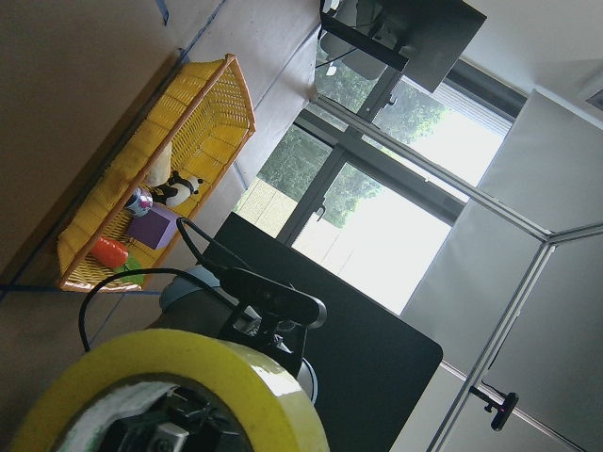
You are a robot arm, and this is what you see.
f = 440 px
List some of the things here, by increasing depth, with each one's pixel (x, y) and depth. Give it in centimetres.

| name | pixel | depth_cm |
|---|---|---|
| metal can | [140, 201] | 66.6 |
| purple box | [155, 229] | 76.0 |
| panda plush toy | [172, 193] | 78.3 |
| yellow wicker basket | [206, 113] | 80.0 |
| black monitor | [422, 40] | 119.5 |

